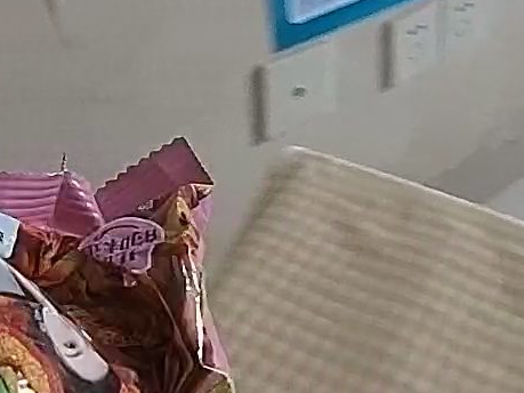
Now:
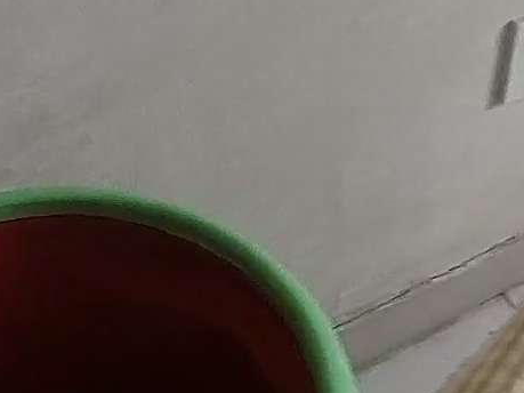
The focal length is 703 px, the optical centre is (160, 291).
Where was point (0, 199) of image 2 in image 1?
out of view
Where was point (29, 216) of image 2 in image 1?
out of view
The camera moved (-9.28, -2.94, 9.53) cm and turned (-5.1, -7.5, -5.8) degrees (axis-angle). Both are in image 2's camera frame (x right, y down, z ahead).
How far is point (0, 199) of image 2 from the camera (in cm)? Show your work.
Same point in image 1: out of view, so can't triangulate
Depth by eye ≈ 31.5 cm
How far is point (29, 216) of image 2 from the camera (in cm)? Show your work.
Same point in image 1: out of view, so can't triangulate
Depth by eye ≈ 31.8 cm
